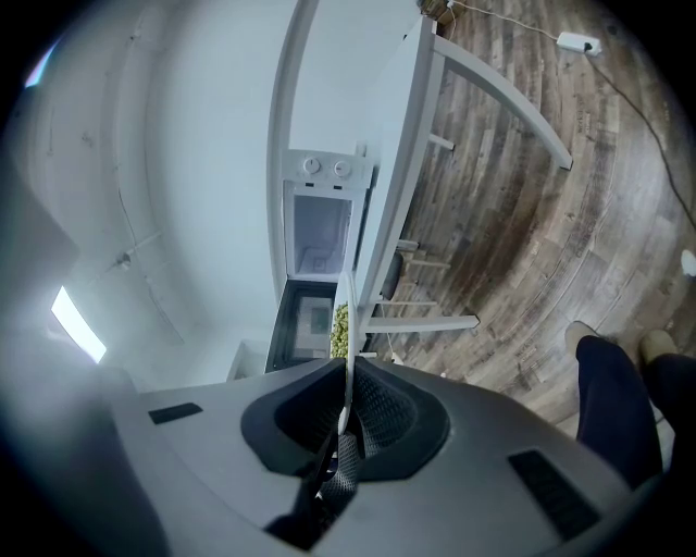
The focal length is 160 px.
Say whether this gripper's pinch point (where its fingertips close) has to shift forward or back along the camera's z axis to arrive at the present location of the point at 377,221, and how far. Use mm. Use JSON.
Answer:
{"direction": "forward", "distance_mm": 276}

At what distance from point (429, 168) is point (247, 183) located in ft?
5.440

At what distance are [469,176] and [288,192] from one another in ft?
3.694

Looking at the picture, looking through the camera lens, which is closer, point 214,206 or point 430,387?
point 430,387

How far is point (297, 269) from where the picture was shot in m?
0.588

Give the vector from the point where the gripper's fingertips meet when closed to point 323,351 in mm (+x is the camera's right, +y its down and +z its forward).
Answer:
(-62, 144, 311)

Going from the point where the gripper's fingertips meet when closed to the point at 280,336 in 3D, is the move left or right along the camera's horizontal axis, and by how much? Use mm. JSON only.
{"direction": "left", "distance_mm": 182}

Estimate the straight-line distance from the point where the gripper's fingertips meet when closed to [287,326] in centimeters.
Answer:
38.8

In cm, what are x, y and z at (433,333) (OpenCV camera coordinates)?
(64.8, 42.5, 115.8)

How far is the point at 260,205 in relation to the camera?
4.478 feet

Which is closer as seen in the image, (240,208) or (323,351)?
(323,351)

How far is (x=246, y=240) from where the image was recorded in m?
1.535

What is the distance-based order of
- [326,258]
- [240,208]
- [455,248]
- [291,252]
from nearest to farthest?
1. [291,252]
2. [326,258]
3. [455,248]
4. [240,208]

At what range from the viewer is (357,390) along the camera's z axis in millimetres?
95

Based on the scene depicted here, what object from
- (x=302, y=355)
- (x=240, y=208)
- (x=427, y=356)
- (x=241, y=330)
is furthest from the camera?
(x=241, y=330)

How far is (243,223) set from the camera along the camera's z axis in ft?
4.702

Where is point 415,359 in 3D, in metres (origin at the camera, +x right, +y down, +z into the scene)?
(0.592, 0.723, 1.324)

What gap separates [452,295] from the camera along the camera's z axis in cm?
100.5

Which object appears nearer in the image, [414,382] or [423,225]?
[414,382]

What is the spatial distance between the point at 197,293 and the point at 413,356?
279.3cm

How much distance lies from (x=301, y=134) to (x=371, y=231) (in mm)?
1419

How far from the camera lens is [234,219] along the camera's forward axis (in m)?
1.392

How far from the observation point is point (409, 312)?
1535 millimetres

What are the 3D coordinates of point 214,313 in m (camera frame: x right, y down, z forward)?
(-2.032, 0.534, 2.053)

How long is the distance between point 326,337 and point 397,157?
1.557ft

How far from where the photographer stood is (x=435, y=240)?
48.12 inches

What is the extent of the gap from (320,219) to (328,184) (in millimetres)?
294
